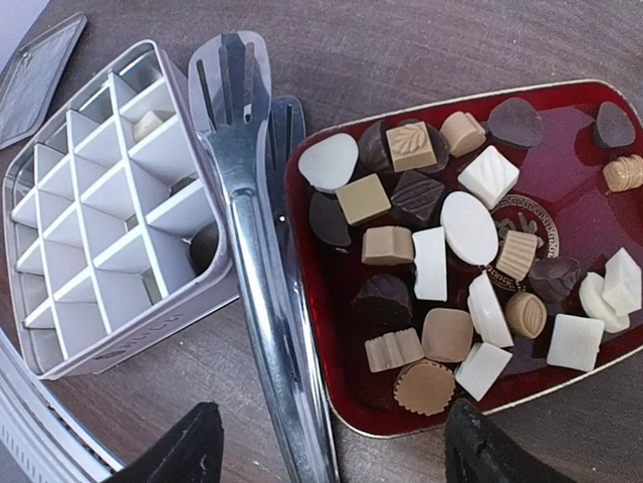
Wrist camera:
[INFO] the red tray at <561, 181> offset from gripper (L/R): 5.5in right
[INFO] the tan chocolate at <363, 198> offset from gripper (L/R): 0.7in right
[INFO] the white divided box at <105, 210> offset from gripper (L/R): 5.9in left
[INFO] the tan chocolate at <363, 198> ahead of fingertips along the tool axis: 4.1in
[INFO] the white divided box distance along gripper axis: 4.8in
[INFO] the red tray forward separation from the fingertips along the gripper's pointing direction: 4.3in
